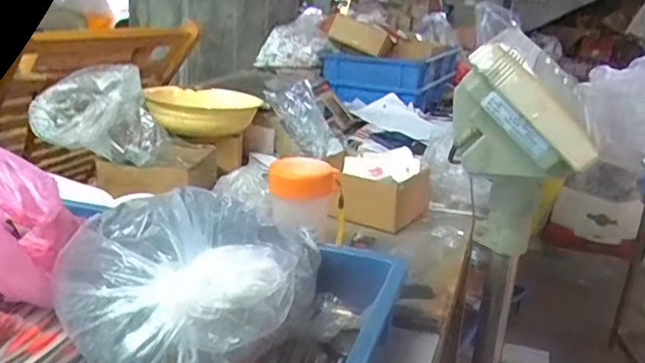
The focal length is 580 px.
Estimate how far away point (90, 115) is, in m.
0.782
